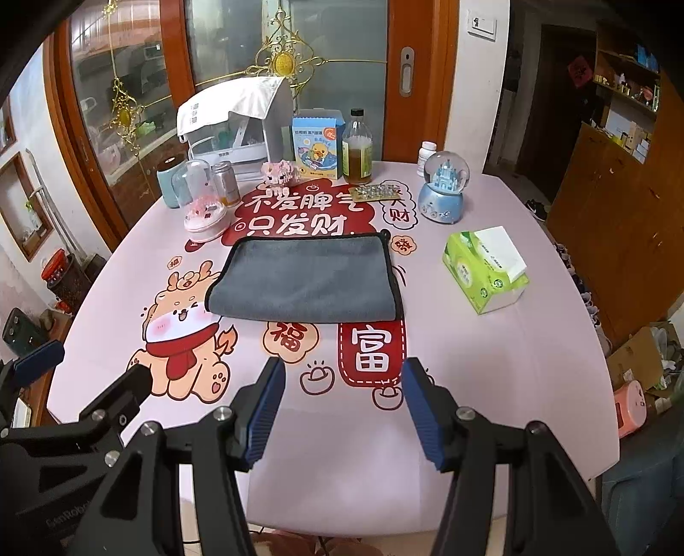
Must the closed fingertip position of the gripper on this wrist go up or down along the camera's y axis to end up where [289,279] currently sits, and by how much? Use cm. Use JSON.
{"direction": "up", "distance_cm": 5.9}

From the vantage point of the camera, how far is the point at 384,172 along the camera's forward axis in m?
0.688

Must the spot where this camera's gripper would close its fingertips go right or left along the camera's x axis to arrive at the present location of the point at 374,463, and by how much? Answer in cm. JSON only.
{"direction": "right", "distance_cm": 3.5}

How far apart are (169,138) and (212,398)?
6.685 feet

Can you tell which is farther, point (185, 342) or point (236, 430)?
point (185, 342)

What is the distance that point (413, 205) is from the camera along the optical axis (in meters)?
0.579

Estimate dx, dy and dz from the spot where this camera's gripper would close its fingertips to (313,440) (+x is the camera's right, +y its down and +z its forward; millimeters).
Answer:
(-37, 138, 146)

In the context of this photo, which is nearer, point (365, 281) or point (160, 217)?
point (365, 281)

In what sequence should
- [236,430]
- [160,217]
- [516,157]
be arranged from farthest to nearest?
[516,157], [160,217], [236,430]

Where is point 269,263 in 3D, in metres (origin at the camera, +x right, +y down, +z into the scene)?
(-0.129, -0.053, 0.446)

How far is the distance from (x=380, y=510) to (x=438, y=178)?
575mm

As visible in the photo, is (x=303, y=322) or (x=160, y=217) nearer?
(x=303, y=322)

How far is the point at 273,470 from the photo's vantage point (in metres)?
0.249

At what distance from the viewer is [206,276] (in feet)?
1.456

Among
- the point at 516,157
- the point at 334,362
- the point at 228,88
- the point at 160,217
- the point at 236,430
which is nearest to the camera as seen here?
the point at 236,430

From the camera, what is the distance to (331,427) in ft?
0.939

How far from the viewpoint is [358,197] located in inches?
23.25

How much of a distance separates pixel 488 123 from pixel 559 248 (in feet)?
5.108

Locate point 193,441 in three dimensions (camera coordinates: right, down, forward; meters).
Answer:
(-0.048, 0.047, 0.064)

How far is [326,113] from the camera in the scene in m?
0.532

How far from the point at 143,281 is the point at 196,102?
0.492 m

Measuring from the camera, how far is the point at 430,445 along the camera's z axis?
77 mm

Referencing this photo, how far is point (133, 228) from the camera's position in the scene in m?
0.577

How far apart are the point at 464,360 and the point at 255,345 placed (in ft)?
0.982

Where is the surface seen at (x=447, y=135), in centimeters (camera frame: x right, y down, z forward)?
(32.6, -49.5, 66.0)

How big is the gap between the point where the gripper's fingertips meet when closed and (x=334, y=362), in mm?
219

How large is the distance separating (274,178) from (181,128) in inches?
12.98
